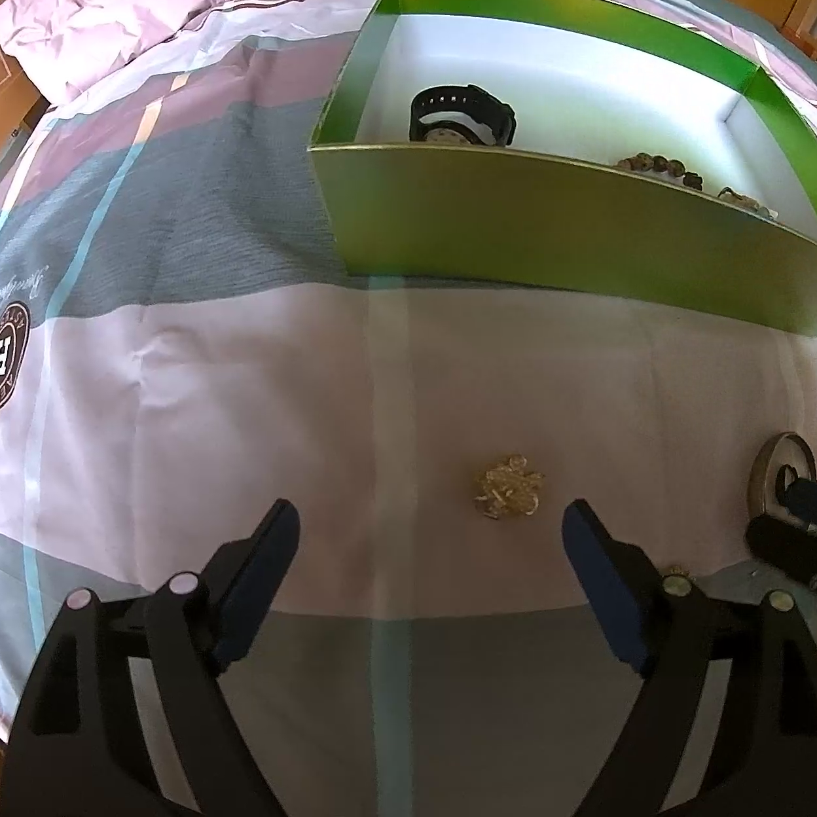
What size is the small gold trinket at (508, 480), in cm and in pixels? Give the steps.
True size: about 2.0 cm
Edge pixels: (508, 456), (508, 514)
Size in pixels = 514 - 456 = 58 px
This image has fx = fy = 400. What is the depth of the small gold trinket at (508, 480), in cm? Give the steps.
Depth = focal length * true size / size in pixels = 400 * 2.0 / 58 = 13.8 cm
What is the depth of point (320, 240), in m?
0.16
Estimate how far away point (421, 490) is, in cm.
13.8
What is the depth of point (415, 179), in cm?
10.4
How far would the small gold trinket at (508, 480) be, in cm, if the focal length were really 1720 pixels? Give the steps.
Depth = focal length * true size / size in pixels = 1720 * 2.0 / 58 = 59.3 cm
